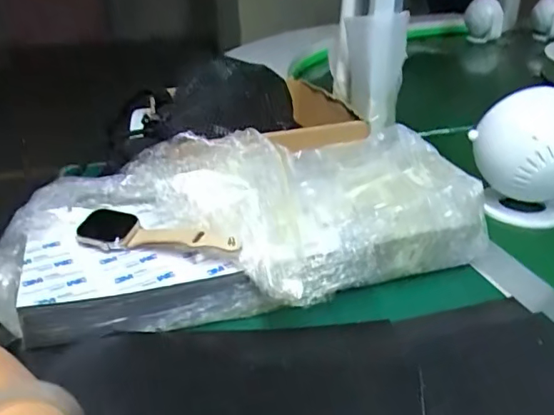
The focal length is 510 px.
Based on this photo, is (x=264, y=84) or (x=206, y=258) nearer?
(x=206, y=258)

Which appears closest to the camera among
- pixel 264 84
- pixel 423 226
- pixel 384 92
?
pixel 423 226

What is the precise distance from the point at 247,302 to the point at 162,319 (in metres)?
0.059

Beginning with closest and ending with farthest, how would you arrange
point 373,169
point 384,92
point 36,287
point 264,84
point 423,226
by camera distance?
point 36,287 < point 423,226 < point 373,169 < point 264,84 < point 384,92

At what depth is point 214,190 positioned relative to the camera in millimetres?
407

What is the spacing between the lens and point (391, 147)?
0.473m

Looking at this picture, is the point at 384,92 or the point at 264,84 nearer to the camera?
the point at 264,84

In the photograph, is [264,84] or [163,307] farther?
[264,84]

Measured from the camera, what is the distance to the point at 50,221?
0.400m

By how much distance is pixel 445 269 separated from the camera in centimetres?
41.0

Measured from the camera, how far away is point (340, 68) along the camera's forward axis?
629 mm

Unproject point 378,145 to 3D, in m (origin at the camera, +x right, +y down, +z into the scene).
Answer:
(0.096, -0.059, 0.483)

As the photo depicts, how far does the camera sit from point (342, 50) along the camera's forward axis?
616mm

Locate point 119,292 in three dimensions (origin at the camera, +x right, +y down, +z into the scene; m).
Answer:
(-0.104, 0.057, 0.342)

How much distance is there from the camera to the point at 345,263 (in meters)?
0.355

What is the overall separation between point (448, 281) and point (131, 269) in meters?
0.242

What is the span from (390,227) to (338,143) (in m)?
0.128

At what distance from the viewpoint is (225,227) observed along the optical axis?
0.386 m

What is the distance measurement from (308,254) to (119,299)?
133 millimetres

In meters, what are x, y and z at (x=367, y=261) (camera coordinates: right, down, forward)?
(0.063, 0.037, 0.354)

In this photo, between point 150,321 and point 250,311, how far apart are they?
6.9 centimetres

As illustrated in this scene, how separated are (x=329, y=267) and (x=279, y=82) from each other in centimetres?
25.0

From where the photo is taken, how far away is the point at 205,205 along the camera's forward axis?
404 mm
